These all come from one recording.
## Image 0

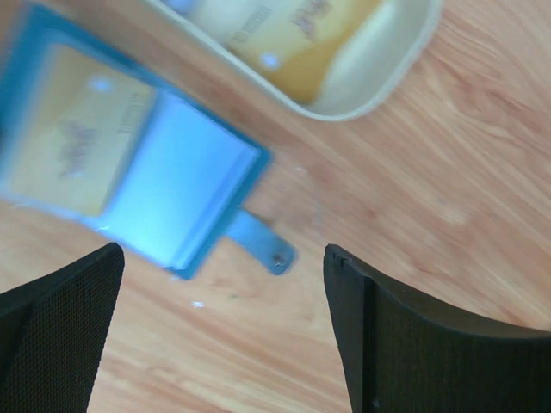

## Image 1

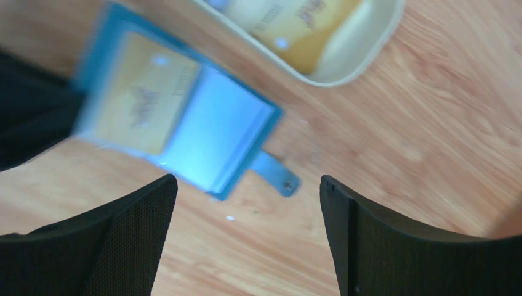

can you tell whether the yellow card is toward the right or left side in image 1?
left

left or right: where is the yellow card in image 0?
left

